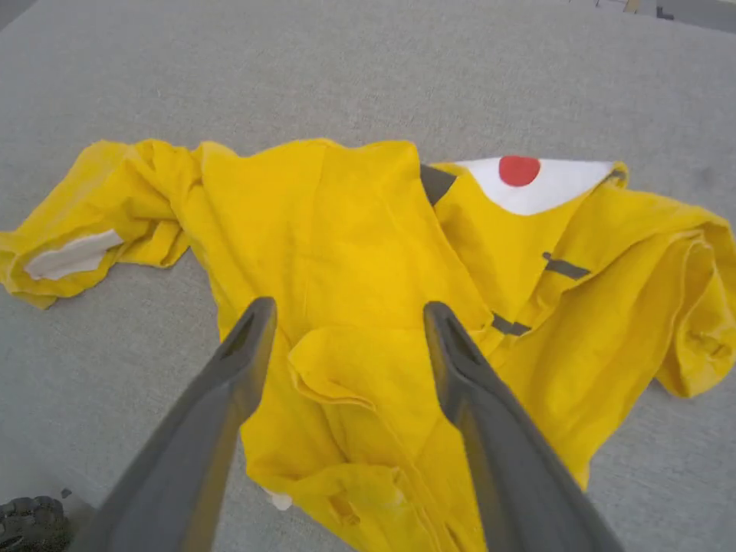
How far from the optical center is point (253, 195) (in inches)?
7.37

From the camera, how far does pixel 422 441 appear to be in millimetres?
164

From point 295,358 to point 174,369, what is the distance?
3.80 inches

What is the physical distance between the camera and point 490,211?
18.6 centimetres

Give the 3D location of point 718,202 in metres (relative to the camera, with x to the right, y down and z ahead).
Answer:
(0.198, -0.041, 0.222)

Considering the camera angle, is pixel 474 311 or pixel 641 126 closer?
pixel 474 311

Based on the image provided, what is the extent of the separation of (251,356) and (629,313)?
0.535 ft

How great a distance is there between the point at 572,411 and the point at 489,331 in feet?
0.15

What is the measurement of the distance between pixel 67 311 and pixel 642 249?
1.048ft

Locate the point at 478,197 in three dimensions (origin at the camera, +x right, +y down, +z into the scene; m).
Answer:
(0.053, -0.038, 0.188)

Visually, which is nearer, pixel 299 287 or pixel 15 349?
pixel 299 287

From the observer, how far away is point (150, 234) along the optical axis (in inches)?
8.93

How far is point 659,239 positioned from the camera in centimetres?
16.8

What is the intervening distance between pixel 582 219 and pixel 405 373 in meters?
0.11

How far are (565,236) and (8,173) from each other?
1.304 ft

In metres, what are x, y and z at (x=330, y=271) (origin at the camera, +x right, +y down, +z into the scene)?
(-0.017, -0.002, 0.172)

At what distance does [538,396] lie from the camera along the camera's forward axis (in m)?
0.17

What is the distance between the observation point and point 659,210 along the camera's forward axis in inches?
6.81

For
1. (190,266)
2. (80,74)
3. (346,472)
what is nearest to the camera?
(346,472)

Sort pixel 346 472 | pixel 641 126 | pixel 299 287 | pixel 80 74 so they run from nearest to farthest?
pixel 346 472, pixel 299 287, pixel 641 126, pixel 80 74

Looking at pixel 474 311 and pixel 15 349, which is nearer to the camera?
pixel 474 311

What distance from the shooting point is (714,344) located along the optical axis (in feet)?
0.59

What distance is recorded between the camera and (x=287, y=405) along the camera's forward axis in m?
0.18
